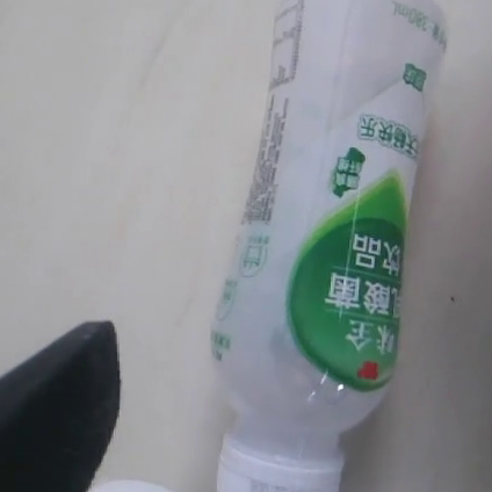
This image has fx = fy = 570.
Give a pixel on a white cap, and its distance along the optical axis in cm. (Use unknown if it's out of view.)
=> column 281, row 477, 17 cm
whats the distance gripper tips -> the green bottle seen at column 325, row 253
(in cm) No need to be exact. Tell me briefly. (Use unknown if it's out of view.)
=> Roughly 6 cm.
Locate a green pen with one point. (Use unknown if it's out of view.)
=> unknown
